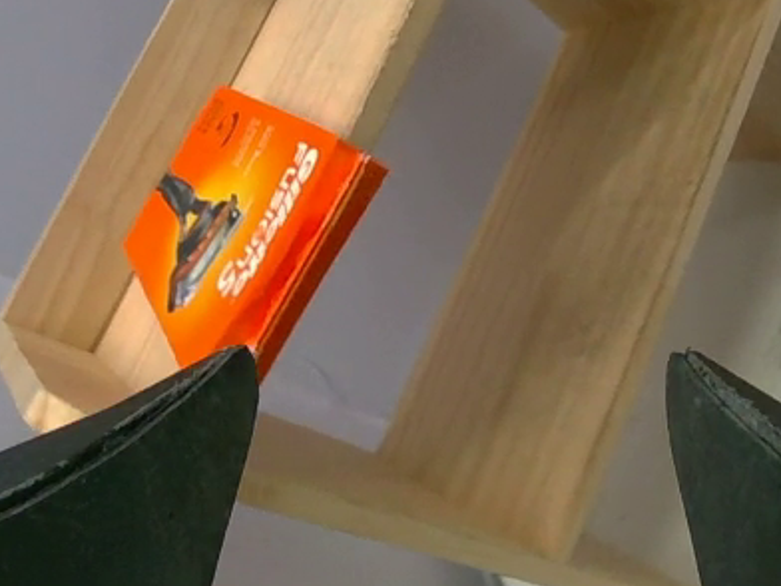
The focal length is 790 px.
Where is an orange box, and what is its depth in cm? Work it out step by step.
Location: (240, 234)
Endpoints: (172, 343), (306, 121)
Size in pixels = sqrt((306 - 172)^2 + (343 - 121)^2) = 259 px
True size ≈ 9.8 cm
Depth = focal length * true size / size in pixels = 790 * 9.8 / 259 = 29.9 cm
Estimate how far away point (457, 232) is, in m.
0.776
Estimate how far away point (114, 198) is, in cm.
44.6
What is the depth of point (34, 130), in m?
0.581
